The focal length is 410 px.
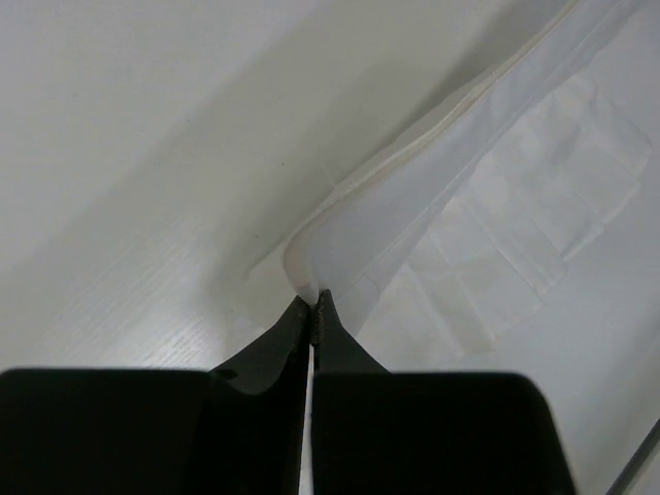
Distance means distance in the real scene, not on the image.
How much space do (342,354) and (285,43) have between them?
0.328 meters

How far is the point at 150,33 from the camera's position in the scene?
1.060ft

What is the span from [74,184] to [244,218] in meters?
0.131

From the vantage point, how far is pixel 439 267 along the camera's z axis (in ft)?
1.172

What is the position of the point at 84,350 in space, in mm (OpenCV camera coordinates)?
(-187, 75, 305)

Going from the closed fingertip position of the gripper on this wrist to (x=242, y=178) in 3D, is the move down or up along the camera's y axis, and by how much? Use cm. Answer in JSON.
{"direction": "up", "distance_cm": 7.6}

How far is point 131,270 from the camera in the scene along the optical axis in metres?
0.314

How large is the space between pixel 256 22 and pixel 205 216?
0.559ft

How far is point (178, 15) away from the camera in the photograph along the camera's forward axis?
1.076 ft

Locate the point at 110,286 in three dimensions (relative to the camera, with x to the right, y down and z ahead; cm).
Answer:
(-16.9, 2.7, 31.0)

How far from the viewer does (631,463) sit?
39.5cm

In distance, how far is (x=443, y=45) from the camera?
373mm

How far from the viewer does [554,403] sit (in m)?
0.380

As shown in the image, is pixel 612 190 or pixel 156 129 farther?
pixel 612 190

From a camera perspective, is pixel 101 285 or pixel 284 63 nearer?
pixel 101 285

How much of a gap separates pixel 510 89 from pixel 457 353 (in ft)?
0.804

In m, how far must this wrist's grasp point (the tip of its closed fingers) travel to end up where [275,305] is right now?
0.191

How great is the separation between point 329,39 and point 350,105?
0.199 feet

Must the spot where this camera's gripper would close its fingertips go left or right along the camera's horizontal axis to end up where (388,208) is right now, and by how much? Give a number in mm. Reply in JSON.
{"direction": "right", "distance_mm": 56}

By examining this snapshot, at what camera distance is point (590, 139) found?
390 millimetres

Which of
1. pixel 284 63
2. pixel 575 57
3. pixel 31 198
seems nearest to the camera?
pixel 31 198

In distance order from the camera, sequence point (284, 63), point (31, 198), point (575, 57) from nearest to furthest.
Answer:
point (31, 198)
point (284, 63)
point (575, 57)

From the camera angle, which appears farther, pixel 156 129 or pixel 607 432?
pixel 607 432

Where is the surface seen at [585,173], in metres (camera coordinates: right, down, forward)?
(0.248, -0.075, 0.390)

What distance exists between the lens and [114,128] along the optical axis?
315 millimetres

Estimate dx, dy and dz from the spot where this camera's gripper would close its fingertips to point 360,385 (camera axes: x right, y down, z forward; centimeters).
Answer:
(0.9, -0.6, -11.6)

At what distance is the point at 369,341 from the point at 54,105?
0.311 meters
